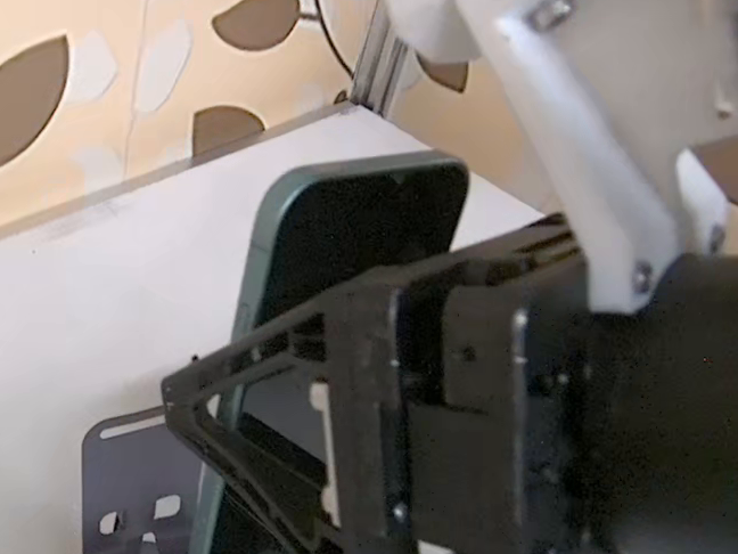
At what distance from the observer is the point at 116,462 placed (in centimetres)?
30.8

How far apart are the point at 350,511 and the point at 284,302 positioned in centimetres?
5.6

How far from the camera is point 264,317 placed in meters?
0.188

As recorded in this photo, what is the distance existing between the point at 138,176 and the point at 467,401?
610mm

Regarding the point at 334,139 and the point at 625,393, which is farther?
the point at 334,139

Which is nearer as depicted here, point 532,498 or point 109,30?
point 532,498

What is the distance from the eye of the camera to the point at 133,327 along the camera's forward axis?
525mm

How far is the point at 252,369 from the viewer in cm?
17.3

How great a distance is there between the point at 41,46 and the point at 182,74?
15.4 cm

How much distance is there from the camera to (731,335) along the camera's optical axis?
0.493 ft

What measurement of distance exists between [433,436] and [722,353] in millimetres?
45

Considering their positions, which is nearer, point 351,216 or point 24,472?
point 351,216

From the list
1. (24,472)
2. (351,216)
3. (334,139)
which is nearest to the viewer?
(351,216)

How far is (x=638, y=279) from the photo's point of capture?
0.158 m

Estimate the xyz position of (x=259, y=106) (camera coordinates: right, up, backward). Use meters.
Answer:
(-0.113, 0.157, -0.790)

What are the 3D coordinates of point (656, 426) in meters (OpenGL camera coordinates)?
(0.045, -0.025, -0.151)

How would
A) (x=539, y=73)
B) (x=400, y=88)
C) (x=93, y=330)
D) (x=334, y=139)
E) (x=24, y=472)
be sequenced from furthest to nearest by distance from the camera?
1. (x=400, y=88)
2. (x=334, y=139)
3. (x=93, y=330)
4. (x=24, y=472)
5. (x=539, y=73)

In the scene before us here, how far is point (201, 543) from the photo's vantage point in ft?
0.698

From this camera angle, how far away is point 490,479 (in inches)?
5.61

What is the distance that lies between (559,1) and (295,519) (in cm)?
10.7

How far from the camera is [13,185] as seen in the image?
58.5cm

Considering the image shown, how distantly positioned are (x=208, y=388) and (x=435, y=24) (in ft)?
0.290

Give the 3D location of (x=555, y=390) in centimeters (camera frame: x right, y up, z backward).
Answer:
(2.9, -1.9, -14.8)
